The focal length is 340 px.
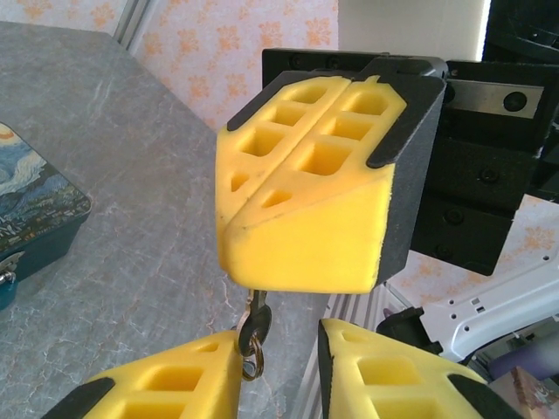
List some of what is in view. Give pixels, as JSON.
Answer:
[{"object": "small metal fitting", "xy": [5, 276]}, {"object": "key ring", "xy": [251, 360]}]

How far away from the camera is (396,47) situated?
0.124 metres

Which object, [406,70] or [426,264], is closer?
[406,70]

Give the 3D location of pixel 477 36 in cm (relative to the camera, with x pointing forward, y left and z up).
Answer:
(11.1, -6.6, 5.7)

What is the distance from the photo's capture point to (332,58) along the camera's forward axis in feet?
0.401

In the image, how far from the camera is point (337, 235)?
0.248 feet

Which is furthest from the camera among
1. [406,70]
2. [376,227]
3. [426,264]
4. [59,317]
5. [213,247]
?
[426,264]

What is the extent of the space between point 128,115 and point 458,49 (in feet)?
1.899

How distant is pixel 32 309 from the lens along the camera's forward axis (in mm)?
307

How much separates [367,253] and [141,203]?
0.444 m

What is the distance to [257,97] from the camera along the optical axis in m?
0.106

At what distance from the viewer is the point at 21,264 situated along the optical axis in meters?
0.290

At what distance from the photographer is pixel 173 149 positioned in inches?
23.83

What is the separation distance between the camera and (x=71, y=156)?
0.449m

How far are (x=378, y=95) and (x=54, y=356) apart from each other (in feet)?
1.102

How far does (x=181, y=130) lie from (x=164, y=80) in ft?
0.688

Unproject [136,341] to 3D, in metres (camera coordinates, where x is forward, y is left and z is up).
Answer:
(0.346, 0.140, -0.133)

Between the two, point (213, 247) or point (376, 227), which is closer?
point (376, 227)
